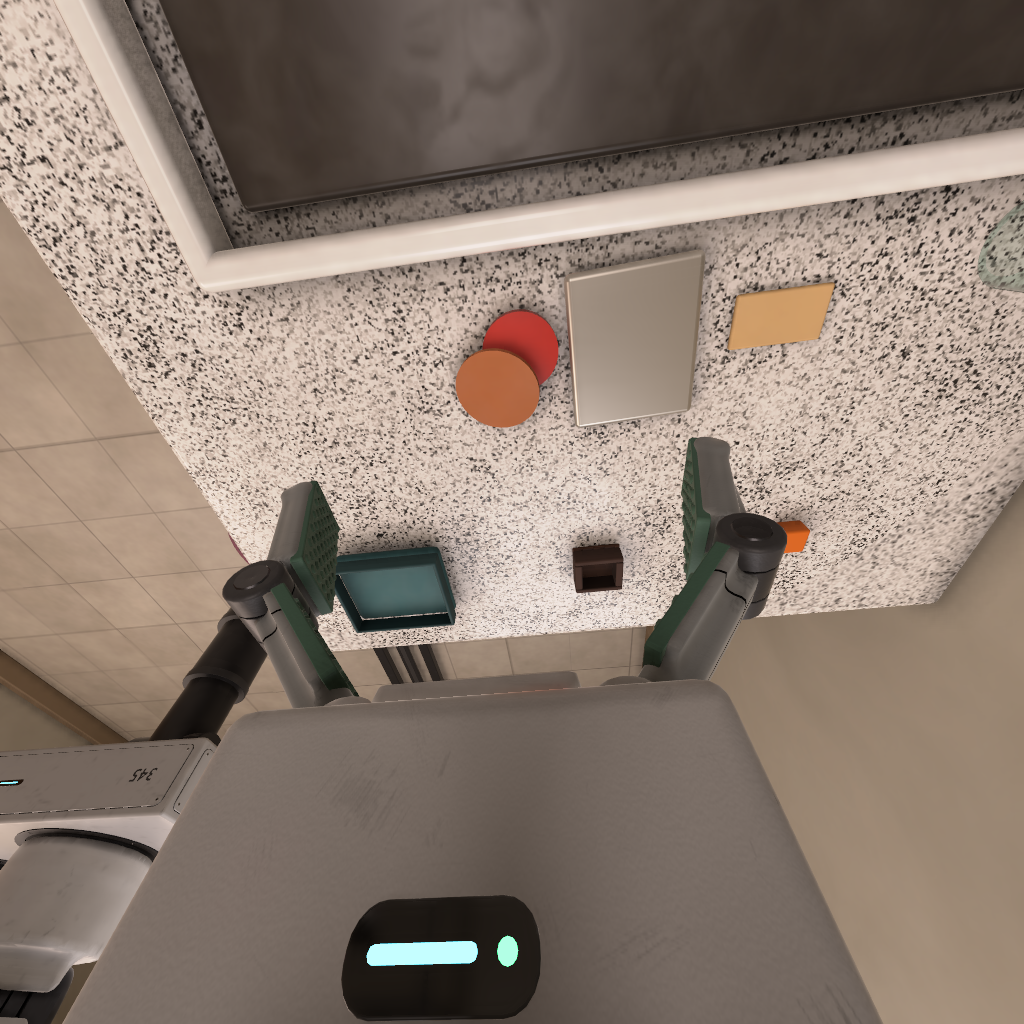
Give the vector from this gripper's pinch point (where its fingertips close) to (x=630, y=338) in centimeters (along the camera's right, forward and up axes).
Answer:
(9.6, 15.3, 12.4)

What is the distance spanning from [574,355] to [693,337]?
92 mm

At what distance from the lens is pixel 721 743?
5.1cm

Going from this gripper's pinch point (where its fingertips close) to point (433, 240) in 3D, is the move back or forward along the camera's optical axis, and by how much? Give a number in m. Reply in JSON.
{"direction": "forward", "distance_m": 0.093}

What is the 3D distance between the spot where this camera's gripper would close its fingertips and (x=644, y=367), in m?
0.23

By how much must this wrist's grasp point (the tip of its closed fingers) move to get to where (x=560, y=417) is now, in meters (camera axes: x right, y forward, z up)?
(0.047, 0.201, 0.074)

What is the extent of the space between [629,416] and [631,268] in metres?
0.11

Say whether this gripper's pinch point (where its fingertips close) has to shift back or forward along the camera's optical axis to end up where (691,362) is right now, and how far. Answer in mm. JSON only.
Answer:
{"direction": "forward", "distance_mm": 164}

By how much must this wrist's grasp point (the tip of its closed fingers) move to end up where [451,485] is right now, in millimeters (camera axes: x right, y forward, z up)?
(-56, 242, 16)

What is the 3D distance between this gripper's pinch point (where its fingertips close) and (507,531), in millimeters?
277

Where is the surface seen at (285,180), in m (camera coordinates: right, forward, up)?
(-0.142, 0.253, 0.208)

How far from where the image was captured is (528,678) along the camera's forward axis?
6.7 centimetres

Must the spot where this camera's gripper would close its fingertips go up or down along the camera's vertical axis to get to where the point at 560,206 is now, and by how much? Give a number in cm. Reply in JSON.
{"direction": "up", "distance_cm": 17.4}

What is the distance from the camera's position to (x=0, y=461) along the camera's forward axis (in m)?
1.37

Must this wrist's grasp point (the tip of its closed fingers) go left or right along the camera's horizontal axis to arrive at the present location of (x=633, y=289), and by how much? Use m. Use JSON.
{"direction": "right", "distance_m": 0.092}

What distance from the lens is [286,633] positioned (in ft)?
0.31

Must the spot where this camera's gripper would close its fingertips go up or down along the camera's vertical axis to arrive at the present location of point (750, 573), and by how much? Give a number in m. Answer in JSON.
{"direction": "down", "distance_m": 0.025}

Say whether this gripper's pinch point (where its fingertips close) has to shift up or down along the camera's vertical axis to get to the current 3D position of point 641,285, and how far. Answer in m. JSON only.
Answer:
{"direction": "up", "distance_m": 0.153}

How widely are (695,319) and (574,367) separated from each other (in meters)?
0.10

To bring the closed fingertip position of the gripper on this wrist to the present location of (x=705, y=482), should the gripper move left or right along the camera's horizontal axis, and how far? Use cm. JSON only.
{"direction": "right", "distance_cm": 6.2}
